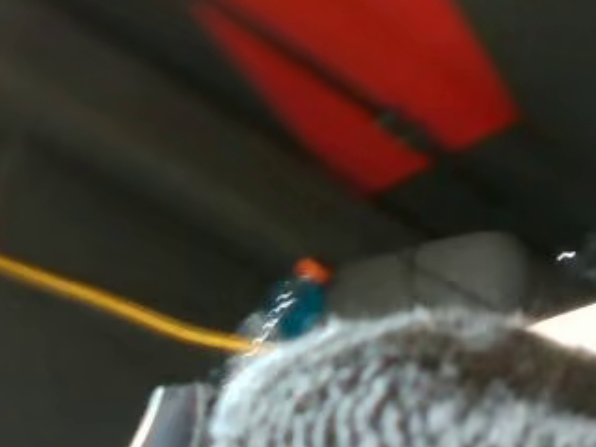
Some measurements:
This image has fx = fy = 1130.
Q1. Give me the depth of point (x=88, y=244).
[a] 118 cm [b] 252 cm
A1. a

Q2. What's the depth of point (x=265, y=189) in this frame?
[a] 74 cm [b] 126 cm
A2. b

Q3. What's the range from the camera to point (x=140, y=369)?
[a] 203 cm [b] 119 cm
A3. b

Q4. How far does the camera sit from point (x=170, y=81)?
[a] 122 cm [b] 200 cm
A4. a

Q5. What's the distance to point (x=148, y=19) from the camera position?
[a] 225 cm [b] 122 cm
A5. b

Q6. Would you say point (x=19, y=205) lies more than 300 cm from where the camera is?
[a] Yes [b] No
A6. b

Q7. Distance of point (x=149, y=13) from the lens?
[a] 56 cm [b] 122 cm [c] 265 cm [d] 578 cm
A7. b

Q8. Next, the distance between point (x=265, y=189) and point (x=170, y=81).
[a] 30 cm [b] 5 cm [c] 16 cm [d] 9 cm
A8. c

